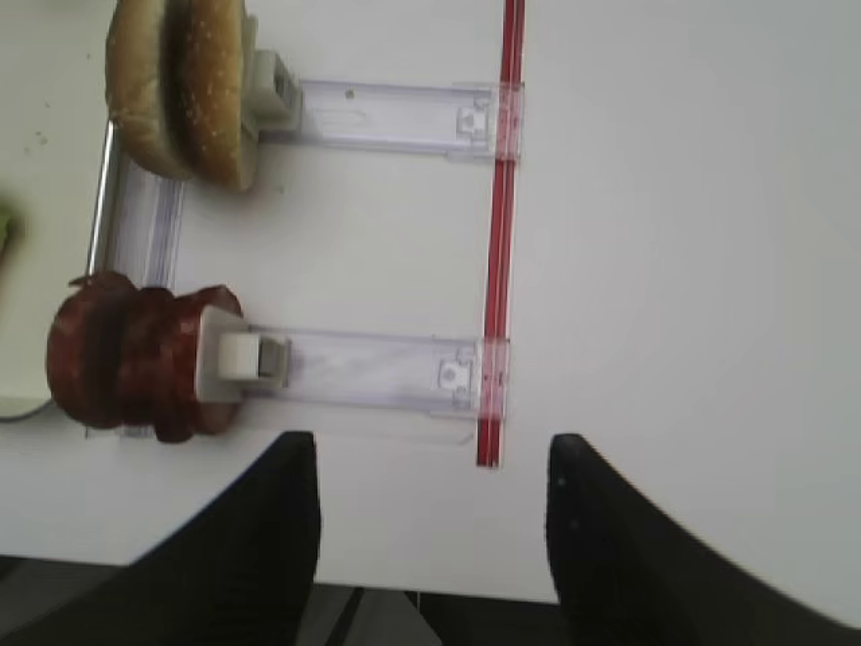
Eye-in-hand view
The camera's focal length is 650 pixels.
distance left right from fingers to the red strip? -> It comes to 28 millimeters to the right.
Project the fingertip-to-red strip vector onto the approach axis: how long is it? -> Around 159 millimeters forward.
